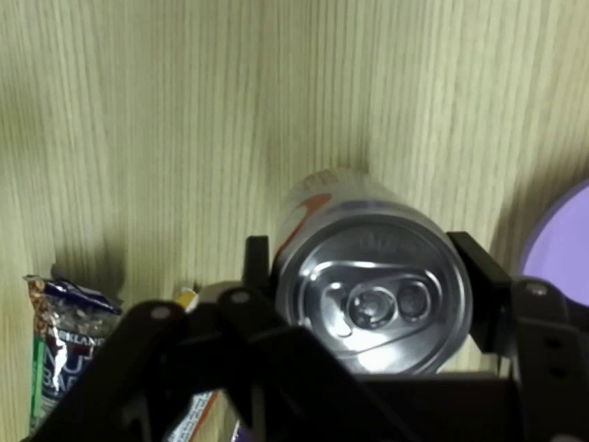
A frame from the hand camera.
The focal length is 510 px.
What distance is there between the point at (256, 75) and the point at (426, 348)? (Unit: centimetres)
roughly 16.5 cm
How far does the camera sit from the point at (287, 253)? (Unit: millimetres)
Its depth is about 146 mm.
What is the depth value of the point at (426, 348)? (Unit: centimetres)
That's 14.5 cm.
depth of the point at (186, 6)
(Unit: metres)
0.246 m or so.
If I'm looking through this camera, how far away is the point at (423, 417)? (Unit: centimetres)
Estimated at 8.8 cm.
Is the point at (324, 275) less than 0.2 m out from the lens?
Yes
